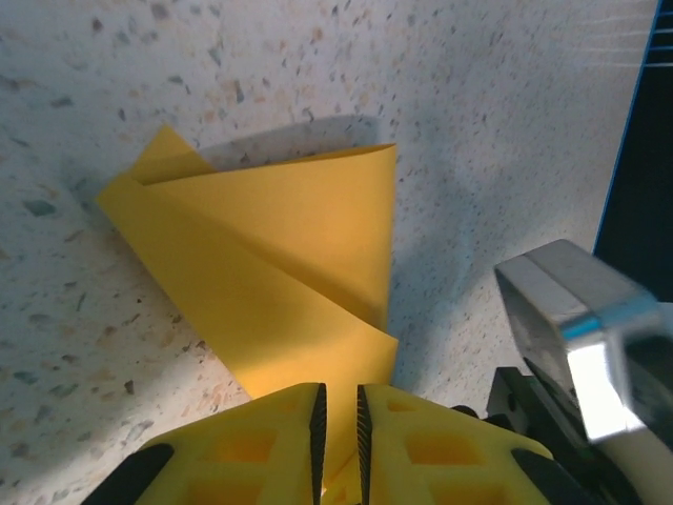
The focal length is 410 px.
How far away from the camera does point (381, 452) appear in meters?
0.062

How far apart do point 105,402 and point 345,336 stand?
6.4 cm

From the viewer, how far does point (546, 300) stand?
0.337ft

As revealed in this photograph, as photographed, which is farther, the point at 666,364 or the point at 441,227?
the point at 441,227

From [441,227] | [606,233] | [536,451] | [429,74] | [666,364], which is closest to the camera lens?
[536,451]

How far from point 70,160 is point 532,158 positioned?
248 mm

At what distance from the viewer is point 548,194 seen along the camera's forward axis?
0.971 feet

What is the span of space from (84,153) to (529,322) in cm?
11.4

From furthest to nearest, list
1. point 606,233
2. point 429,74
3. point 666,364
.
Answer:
point 606,233 > point 429,74 > point 666,364

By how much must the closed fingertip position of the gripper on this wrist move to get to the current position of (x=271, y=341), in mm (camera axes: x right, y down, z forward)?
(-18, -11, 14)

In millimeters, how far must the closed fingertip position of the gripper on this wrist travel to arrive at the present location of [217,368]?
35

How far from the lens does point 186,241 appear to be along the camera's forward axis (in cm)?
8.6

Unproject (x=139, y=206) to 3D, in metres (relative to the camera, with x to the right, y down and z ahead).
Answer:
(-0.038, -0.009, 0.078)

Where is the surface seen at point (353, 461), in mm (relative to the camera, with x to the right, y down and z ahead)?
(6, 74, 145)

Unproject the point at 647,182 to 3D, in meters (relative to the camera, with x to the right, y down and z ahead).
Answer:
(0.408, -0.091, 0.532)

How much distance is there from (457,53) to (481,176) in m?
0.064

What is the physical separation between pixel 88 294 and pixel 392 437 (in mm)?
61

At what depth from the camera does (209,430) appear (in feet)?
0.224

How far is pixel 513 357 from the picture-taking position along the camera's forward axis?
34.3cm

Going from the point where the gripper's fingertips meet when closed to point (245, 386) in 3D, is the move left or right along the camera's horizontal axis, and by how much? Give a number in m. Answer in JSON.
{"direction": "left", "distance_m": 0.025}

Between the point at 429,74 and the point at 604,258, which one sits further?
the point at 604,258

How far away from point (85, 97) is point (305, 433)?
6.8 cm

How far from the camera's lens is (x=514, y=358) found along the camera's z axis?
1.136ft

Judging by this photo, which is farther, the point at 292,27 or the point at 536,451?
the point at 292,27

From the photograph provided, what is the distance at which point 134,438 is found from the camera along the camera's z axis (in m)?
0.092

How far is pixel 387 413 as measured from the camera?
74 millimetres

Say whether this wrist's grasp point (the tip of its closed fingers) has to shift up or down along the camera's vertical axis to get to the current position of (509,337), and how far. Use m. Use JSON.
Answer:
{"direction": "down", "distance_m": 0.032}
